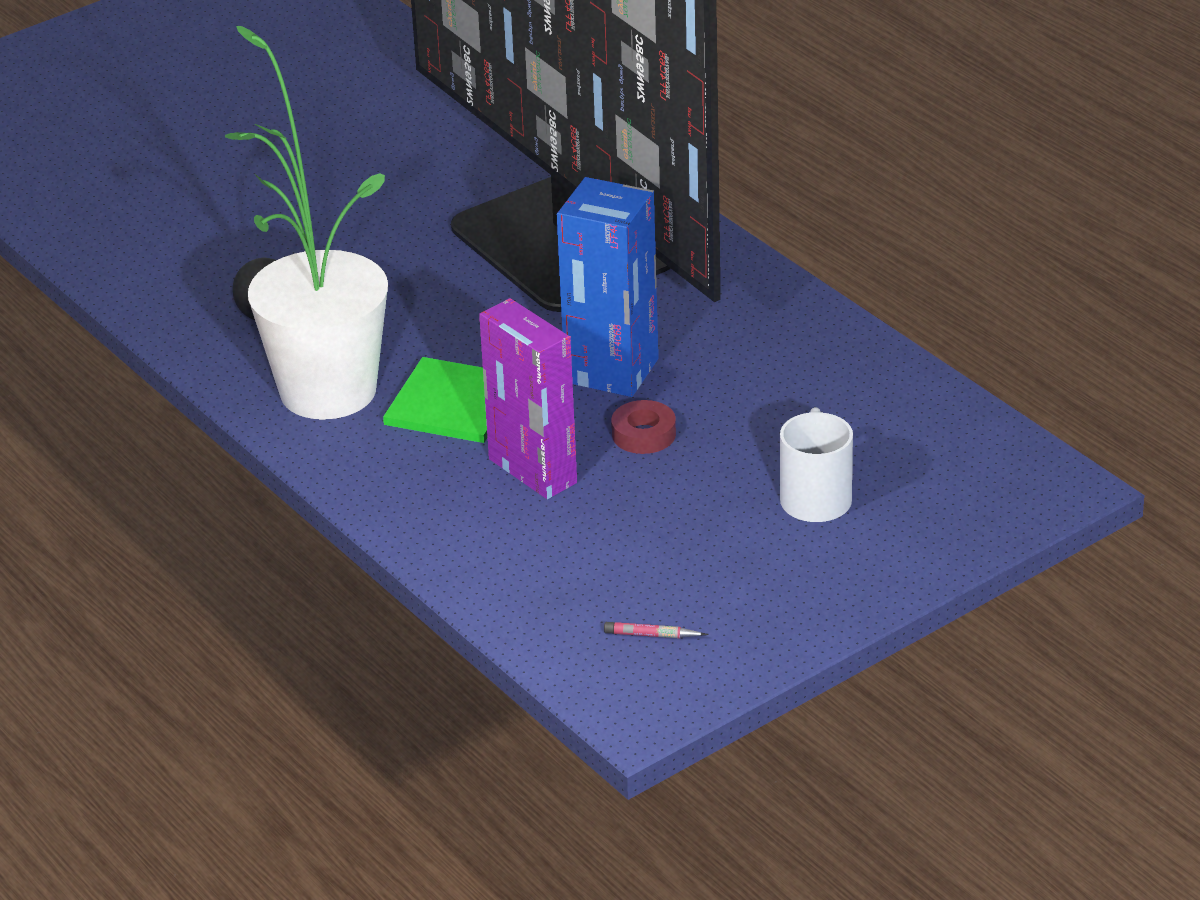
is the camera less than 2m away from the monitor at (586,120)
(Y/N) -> N
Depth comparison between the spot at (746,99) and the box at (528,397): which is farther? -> The spot at (746,99)
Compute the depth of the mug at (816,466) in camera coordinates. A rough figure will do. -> Approx. 3.2m
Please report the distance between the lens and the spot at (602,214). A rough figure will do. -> Approx. 3.3m
